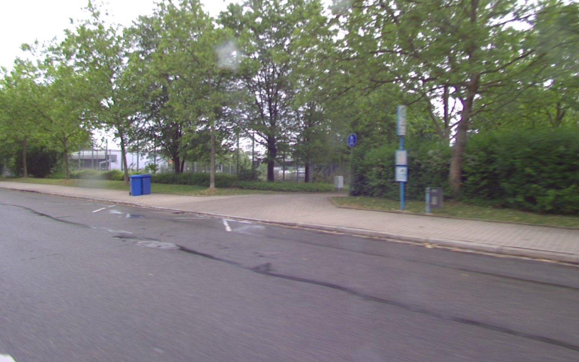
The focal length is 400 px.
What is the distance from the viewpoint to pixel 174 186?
2608cm

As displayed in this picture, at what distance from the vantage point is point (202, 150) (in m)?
22.6

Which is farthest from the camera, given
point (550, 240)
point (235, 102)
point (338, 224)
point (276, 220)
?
point (235, 102)

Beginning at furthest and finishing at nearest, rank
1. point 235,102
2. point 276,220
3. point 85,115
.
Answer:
point 85,115
point 235,102
point 276,220

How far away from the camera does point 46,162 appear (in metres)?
42.6

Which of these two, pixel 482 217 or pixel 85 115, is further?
pixel 85 115

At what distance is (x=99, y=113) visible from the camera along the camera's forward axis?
27072 mm

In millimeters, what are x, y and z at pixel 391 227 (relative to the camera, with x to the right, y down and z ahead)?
(2584, 1141, 10265)

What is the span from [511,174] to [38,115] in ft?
110

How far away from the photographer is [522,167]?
11.7 meters

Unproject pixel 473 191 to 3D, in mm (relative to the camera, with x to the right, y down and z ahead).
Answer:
(6199, 346, 13599)

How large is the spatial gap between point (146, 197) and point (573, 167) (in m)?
17.4

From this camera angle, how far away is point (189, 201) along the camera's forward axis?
58.5 ft

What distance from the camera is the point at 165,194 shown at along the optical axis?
21.3 metres

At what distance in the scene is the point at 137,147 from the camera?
3197 centimetres

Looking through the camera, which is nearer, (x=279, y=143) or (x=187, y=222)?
(x=187, y=222)

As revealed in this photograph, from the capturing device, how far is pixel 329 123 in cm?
3218

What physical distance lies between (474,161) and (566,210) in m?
3.06

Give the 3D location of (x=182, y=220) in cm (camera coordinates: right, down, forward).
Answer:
(-324, 114, 1199)

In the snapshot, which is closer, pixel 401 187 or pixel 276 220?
pixel 276 220

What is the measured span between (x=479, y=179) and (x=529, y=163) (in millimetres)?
1936

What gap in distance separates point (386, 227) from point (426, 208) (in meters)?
3.61

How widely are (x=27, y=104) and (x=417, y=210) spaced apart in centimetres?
3063
